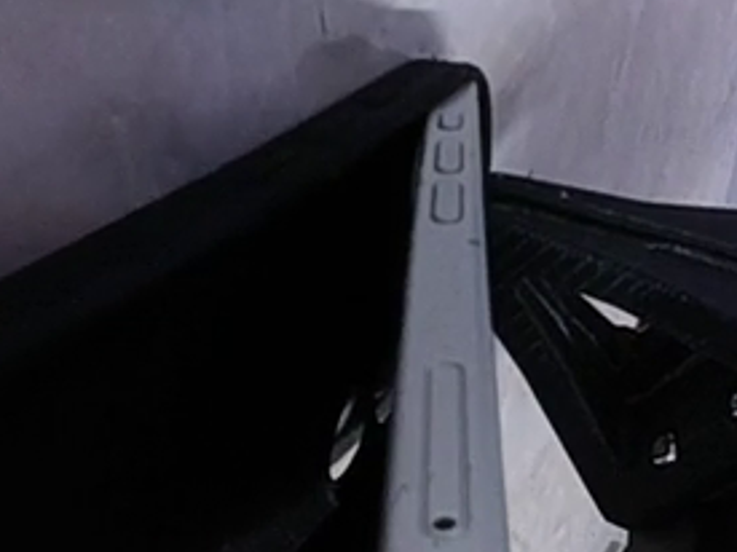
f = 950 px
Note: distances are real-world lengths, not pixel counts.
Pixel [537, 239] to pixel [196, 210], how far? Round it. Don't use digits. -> Seven centimetres
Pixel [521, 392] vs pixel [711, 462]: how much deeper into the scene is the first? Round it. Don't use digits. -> Nine centimetres
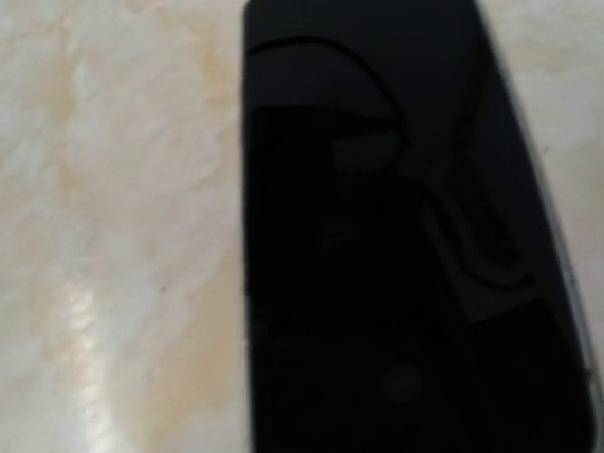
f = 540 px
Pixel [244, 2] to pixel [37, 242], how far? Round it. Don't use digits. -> Ten centimetres
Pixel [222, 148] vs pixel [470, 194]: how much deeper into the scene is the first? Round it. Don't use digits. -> Two centimetres
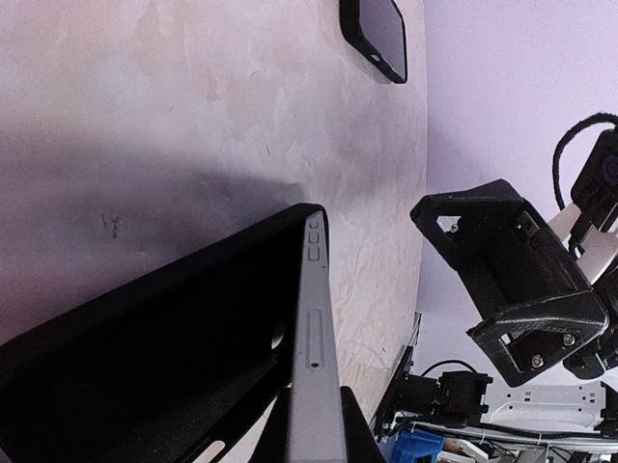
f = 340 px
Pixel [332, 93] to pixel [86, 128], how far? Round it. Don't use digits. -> Fifteen centimetres
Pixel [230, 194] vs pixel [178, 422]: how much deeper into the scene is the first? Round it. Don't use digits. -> Three centimetres
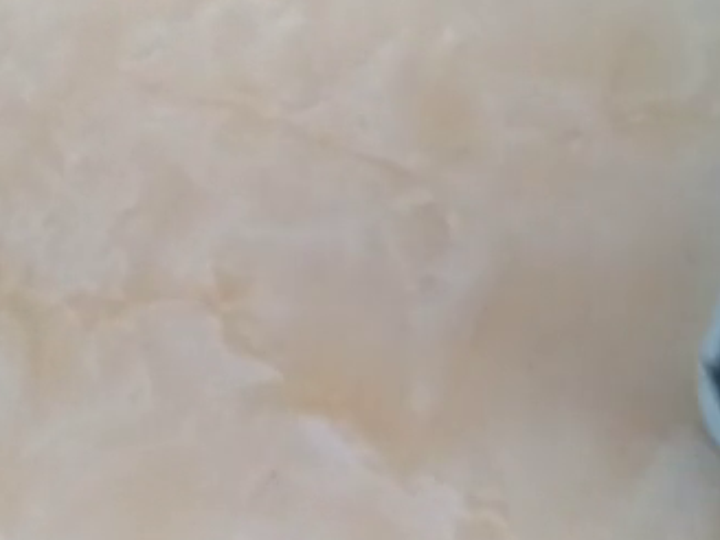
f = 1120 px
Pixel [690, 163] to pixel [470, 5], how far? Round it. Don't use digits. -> Five centimetres
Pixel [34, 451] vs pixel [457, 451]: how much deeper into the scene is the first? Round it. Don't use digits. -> Three centimetres
